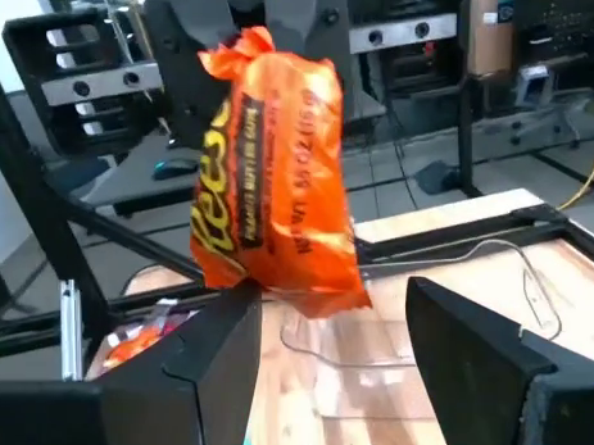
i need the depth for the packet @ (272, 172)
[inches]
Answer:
3.7 inches.
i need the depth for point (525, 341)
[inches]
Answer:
2.7 inches.
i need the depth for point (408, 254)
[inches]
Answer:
26.2 inches.
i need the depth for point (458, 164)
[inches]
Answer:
110.1 inches.
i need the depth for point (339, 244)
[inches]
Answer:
3.7 inches.
